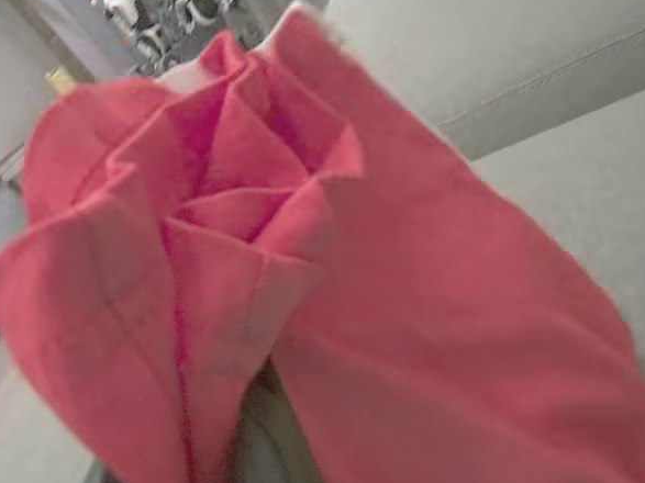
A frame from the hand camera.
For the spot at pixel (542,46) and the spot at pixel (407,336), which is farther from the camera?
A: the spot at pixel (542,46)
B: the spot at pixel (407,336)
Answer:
A: the spot at pixel (542,46)
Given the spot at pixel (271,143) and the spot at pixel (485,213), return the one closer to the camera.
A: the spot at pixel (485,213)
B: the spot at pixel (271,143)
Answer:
B: the spot at pixel (271,143)
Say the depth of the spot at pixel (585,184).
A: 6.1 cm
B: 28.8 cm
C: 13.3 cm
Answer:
B: 28.8 cm
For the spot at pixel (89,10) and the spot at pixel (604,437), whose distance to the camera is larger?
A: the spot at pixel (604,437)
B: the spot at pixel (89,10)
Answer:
B: the spot at pixel (89,10)
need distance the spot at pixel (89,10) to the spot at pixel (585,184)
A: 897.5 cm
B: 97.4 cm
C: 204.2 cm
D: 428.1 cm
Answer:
D: 428.1 cm
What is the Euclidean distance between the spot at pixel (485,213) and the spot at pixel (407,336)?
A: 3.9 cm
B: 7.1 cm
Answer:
A: 3.9 cm
